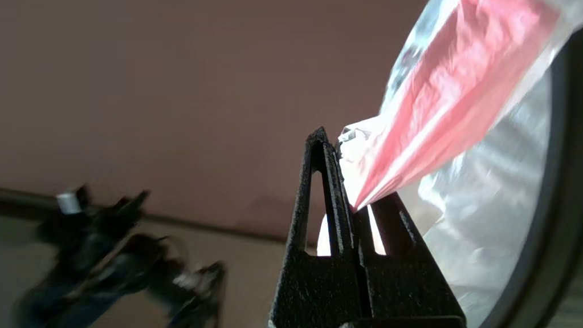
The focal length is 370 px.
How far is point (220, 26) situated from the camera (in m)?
0.685

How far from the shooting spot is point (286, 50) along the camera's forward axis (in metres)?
0.701

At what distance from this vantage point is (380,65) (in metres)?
0.708

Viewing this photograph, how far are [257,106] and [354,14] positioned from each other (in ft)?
0.848

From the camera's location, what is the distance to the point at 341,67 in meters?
0.713

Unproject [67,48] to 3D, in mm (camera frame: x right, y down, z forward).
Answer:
(-428, -222, 713)

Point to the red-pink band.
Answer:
(444, 103)

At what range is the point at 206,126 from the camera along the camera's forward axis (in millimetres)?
772

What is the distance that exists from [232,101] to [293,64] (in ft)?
0.469

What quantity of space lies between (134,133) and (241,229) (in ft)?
1.052

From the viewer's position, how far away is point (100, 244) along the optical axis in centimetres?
65.8

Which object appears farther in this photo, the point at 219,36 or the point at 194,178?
the point at 194,178

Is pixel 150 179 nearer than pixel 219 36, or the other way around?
pixel 219 36

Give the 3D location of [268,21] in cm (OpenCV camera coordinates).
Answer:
(-4.3, -26.5, 68.0)

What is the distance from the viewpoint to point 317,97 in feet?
2.420

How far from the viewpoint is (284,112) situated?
752mm

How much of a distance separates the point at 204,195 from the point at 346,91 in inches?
15.60
